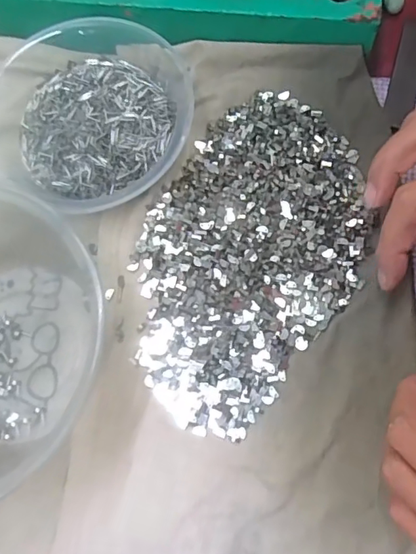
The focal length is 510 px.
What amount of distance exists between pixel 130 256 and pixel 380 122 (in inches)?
6.80

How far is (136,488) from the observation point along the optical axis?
0.877 ft

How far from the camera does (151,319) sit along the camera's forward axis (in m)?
0.287

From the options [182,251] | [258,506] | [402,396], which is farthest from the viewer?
[182,251]

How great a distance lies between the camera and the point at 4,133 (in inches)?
12.61

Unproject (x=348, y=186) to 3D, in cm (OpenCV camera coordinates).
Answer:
(8.3, -5.3, 29.3)

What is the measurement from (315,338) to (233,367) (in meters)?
0.047

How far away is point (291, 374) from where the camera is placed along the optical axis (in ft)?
0.909

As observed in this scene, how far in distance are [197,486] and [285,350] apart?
0.081 meters

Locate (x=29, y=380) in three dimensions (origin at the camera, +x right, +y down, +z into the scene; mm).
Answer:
(-101, 58, 295)

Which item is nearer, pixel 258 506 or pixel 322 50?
pixel 258 506

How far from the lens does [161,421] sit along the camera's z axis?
27.4 centimetres

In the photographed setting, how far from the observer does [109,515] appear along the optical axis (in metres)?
0.266

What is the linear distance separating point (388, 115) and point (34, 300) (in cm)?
24.2

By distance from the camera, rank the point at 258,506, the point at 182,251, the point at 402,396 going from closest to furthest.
the point at 402,396 < the point at 258,506 < the point at 182,251

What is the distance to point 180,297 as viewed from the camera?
28.4cm

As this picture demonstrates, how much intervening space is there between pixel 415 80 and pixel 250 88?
0.348 ft

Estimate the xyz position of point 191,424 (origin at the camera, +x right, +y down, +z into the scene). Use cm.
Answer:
(-0.9, 7.6, 27.3)

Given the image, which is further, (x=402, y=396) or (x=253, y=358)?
(x=253, y=358)

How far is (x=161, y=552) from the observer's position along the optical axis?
262mm

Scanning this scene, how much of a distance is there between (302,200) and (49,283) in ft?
0.518

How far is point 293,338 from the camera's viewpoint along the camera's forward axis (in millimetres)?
280

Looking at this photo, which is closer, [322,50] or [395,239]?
[395,239]
